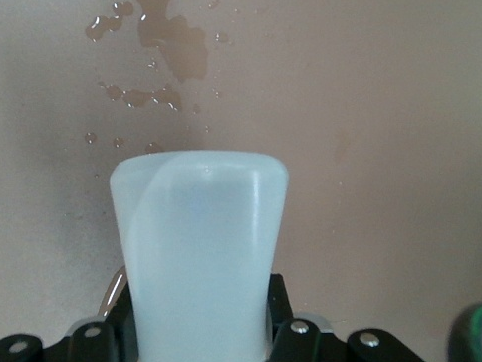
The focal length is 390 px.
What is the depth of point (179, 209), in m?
0.126
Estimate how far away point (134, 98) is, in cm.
31.6
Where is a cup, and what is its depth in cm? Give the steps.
Pixel: (199, 213)
Edge pixels: (127, 269), (270, 269)
Size in the image = 270 − 127 = 143 px
Real size ≈ 5.1 cm
Distance = focal length × real size / size in the image = 390 × 5.1 / 143 = 13.9 cm
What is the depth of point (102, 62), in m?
0.297
